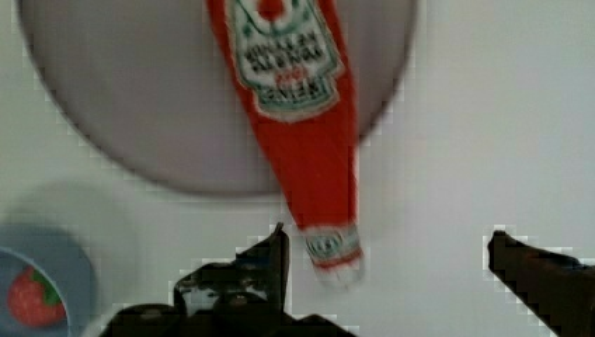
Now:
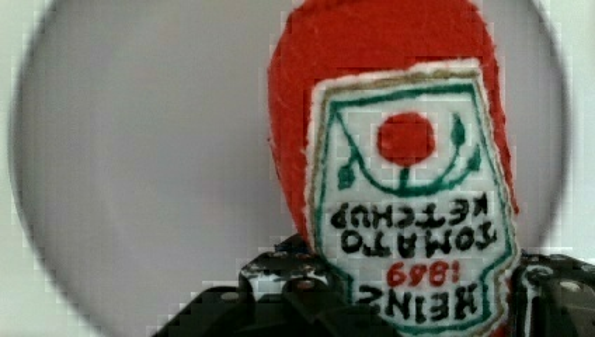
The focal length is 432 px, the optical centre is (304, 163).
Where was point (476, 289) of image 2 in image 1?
moved
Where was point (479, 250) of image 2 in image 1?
moved
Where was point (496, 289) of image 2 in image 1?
moved
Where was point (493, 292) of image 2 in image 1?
moved
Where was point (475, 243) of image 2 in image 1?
moved
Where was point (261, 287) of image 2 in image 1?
moved
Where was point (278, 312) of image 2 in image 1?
on the gripper
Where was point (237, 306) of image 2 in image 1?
on the gripper
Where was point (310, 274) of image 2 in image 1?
on the gripper
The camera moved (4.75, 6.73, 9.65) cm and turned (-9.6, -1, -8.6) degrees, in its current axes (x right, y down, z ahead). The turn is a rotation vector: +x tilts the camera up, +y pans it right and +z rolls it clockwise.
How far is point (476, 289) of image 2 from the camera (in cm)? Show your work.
Same point in image 1: it moved, so can't triangulate
Estimated depth: about 11.7 cm
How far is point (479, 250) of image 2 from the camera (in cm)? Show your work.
Same point in image 1: it moved, so can't triangulate
Estimated depth: about 11.8 cm
